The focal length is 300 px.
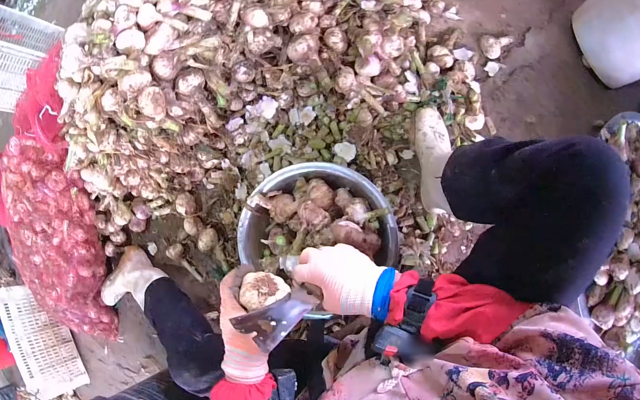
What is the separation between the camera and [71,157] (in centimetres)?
54.3

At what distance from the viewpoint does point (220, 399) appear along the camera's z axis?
0.29m

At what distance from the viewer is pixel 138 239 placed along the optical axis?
813mm

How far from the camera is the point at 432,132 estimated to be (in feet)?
1.97

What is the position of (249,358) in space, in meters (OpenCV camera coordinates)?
(-0.079, 0.187, 0.309)

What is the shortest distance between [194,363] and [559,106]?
1131 mm

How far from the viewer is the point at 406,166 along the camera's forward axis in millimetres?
674

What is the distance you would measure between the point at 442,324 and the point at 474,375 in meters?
0.08

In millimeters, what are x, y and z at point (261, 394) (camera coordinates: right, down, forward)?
(-66, 240, 303)

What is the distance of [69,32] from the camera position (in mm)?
314

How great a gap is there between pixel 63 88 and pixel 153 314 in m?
0.56

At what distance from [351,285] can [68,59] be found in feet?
1.77

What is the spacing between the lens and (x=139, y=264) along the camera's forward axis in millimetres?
749

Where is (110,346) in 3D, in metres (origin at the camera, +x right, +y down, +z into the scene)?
(-0.821, 0.610, 0.871)

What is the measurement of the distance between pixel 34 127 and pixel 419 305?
2.956 ft

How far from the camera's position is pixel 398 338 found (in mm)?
308

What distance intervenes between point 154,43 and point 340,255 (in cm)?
46.9

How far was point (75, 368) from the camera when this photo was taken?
33.00 inches
